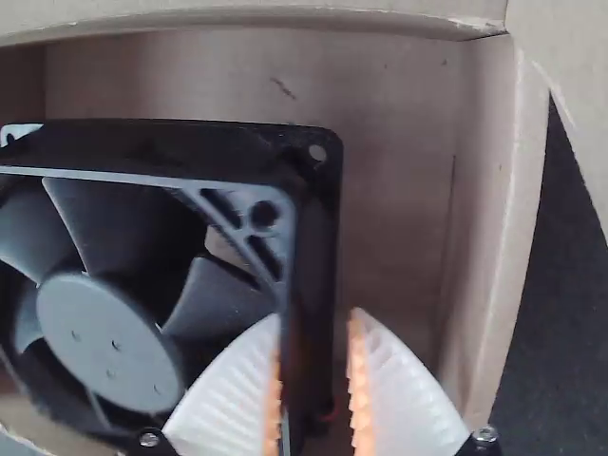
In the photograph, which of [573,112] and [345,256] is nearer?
[573,112]

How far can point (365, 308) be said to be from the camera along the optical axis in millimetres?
190

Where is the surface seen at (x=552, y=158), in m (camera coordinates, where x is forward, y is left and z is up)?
(0.161, -0.083, 0.028)

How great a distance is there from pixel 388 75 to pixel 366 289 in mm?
76

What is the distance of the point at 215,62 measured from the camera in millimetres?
171

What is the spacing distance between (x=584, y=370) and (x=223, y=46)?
0.620ft

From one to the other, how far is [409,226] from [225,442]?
0.344 ft

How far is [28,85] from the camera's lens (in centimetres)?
17.1

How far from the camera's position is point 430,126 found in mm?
164

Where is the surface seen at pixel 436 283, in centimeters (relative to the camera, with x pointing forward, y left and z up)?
(18.2, -4.5, -1.6)

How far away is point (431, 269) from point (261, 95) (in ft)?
0.277

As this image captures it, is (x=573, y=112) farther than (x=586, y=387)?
No

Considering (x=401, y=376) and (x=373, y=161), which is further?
(x=373, y=161)

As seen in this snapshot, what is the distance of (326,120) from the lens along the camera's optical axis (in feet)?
0.557

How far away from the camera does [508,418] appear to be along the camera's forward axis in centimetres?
19.8

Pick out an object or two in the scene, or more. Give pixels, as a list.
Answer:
- cooling fan (115, 314)

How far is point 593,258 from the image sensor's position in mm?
168

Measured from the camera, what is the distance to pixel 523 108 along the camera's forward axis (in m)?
0.076
